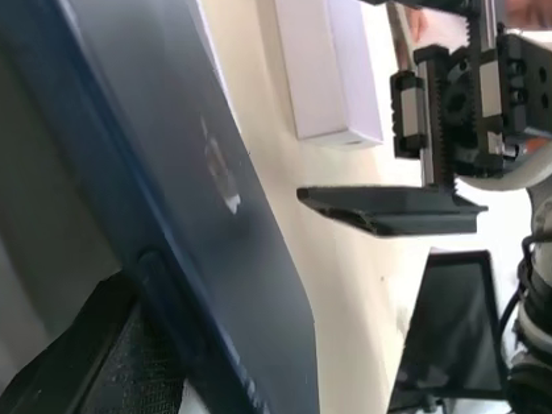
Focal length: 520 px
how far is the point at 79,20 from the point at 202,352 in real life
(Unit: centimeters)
Approximately 4.7 cm.
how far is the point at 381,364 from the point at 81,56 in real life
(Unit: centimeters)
Approximately 30.5 cm.
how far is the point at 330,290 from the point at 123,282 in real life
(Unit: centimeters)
Approximately 21.5 cm.
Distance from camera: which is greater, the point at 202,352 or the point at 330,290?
The point at 330,290.
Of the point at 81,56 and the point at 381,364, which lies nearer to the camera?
The point at 81,56.
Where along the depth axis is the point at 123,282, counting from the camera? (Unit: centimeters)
Approximately 7.7 cm.
